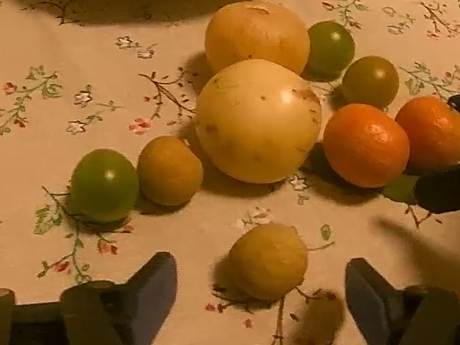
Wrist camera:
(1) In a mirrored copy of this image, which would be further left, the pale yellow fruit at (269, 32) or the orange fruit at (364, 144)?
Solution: the orange fruit
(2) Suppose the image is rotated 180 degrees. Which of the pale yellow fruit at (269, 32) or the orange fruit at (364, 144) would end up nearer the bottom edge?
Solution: the pale yellow fruit
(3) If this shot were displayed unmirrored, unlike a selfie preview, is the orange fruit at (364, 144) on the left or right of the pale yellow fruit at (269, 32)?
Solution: right
